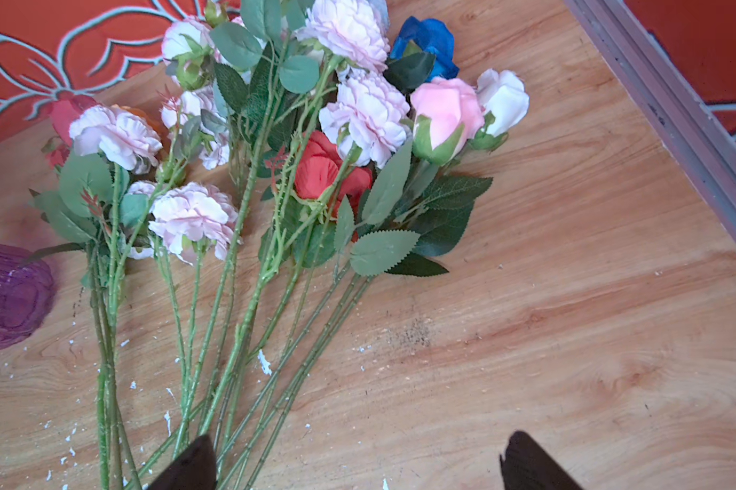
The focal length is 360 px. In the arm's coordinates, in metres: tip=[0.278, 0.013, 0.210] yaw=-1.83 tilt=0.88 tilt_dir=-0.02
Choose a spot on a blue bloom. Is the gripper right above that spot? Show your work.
Blue bloom: pixel (428, 42)
Where the gripper would land: (430, 414)
Offset right in the picture ~ 0.025 m
Offset up in the picture ~ 0.283 m
Picture right, in the arm's axes = (cos(yaw), sin(yaw)) = (cos(-1.83), sin(-1.83)) = (-0.256, -0.967)
Picture up, in the arm's axes = (-sin(yaw), cos(yaw)) = (0.967, -0.256)
Move = offset right * picture right + offset up * picture up = 0.025 * (-0.256, -0.967) + 0.283 * (0.967, -0.256) = (0.267, -0.097) m
Target = tip + move = (0.278, 0.013) + (0.267, -0.097) = (0.545, -0.084) m
Length of the move = sqrt(0.267**2 + (-0.097)**2) = 0.284 m
Lined up (within 0.02 m)? 0.284 >= 0.02, so no
